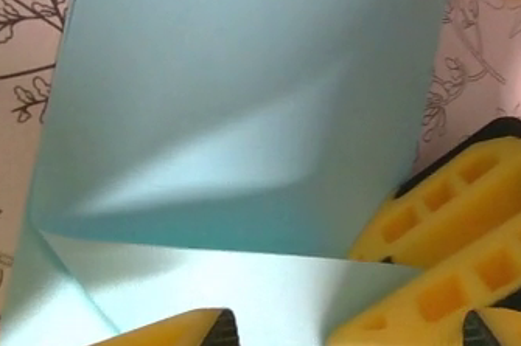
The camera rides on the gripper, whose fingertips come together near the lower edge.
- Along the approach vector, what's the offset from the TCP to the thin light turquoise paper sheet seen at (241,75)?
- 4.8 cm
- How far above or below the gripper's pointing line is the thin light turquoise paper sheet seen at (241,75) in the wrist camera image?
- 2.4 cm up
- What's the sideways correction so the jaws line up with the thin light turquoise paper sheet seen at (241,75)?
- 2.3 cm left
